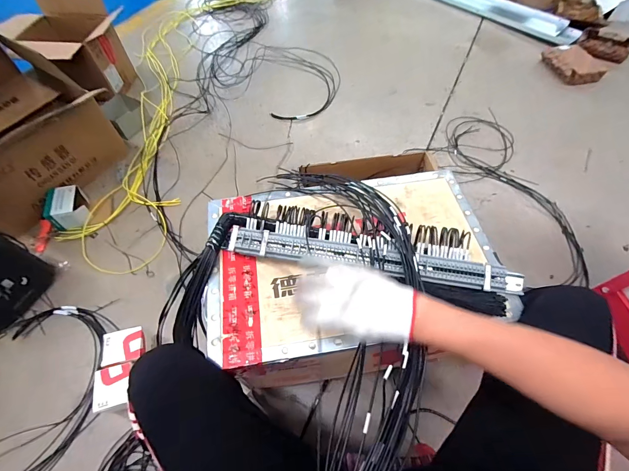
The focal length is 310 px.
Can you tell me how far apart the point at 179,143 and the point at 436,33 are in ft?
5.564

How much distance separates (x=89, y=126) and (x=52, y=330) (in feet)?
2.348

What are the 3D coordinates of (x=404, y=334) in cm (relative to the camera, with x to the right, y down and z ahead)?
(10.0, 11.1, 34.3)

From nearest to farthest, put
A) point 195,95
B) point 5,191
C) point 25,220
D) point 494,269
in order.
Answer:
1. point 494,269
2. point 5,191
3. point 25,220
4. point 195,95

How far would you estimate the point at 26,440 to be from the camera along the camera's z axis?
743 millimetres

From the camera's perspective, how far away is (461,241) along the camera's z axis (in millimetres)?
532

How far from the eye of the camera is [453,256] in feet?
1.701

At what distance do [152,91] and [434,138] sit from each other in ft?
4.548

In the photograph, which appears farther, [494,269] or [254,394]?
[254,394]

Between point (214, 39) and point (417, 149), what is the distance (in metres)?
1.447

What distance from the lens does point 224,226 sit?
55.1 centimetres

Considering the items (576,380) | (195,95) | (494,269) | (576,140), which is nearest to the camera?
(576,380)

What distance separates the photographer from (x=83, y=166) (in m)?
1.142

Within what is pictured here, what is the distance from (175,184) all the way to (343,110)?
845 millimetres

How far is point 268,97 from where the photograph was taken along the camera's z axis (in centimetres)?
152.2

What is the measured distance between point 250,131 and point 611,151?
1535mm

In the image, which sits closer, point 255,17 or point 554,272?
point 554,272

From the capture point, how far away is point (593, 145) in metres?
1.363

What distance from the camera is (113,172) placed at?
48.21 inches

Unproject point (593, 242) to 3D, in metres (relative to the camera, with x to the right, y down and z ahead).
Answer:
(1.011, 0.028, 1.135)

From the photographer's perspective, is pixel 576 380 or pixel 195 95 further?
pixel 195 95

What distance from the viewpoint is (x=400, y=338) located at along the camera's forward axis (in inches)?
13.61

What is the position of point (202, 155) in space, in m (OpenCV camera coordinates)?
(-0.475, -0.339, 1.290)
